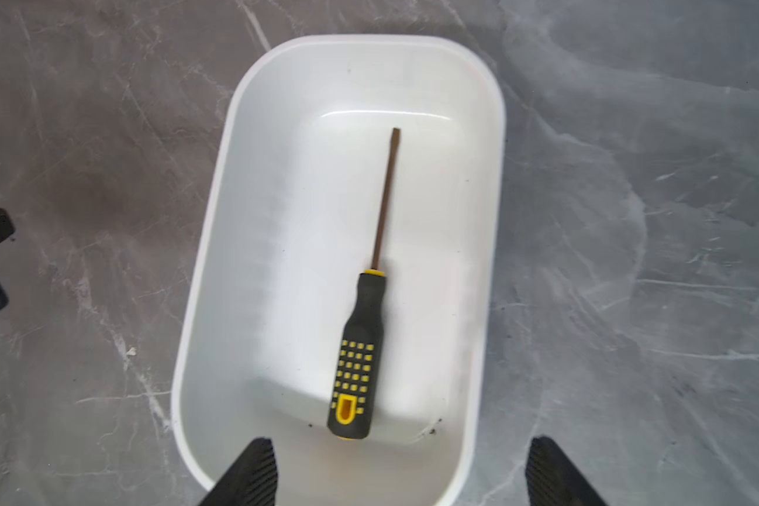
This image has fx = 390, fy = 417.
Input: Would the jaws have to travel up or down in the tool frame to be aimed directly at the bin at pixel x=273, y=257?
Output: down
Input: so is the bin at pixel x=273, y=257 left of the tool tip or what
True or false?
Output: True.
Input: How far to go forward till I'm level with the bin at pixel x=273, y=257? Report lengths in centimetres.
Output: 18.3
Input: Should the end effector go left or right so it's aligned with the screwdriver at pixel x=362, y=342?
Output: left
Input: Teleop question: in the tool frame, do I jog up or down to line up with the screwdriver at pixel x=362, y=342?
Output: down
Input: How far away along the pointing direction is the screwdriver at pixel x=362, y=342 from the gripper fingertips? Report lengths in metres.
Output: 0.124
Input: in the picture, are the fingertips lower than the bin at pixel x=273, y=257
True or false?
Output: True.
